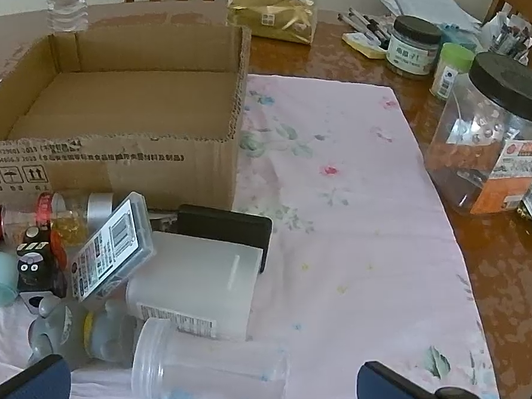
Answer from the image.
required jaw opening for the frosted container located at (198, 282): 7.8cm
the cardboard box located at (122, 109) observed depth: 45.2cm
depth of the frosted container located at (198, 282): 28.9cm
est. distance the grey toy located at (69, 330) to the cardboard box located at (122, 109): 27.8cm
